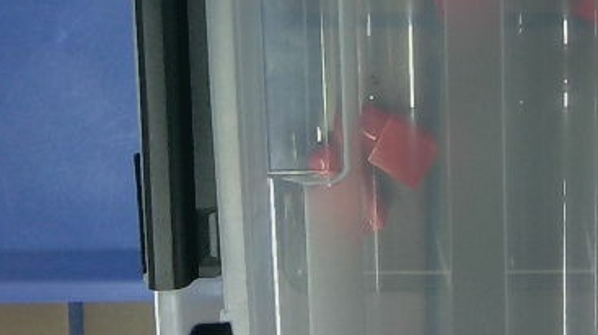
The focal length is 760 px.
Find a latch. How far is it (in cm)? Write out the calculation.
Pixel: (171, 70)
Edge pixels: (137, 75), (207, 71)
Apparent size = sqrt((207 - 137)**2 + (75 - 71)**2) = 70 px
Actual size ~ 2.7 cm
Depth = focal length * actual size / apparent size = 760 * 2.7 / 70 = 29.3 cm
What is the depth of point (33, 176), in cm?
48.8
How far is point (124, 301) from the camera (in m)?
0.50
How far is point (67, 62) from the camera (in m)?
0.48
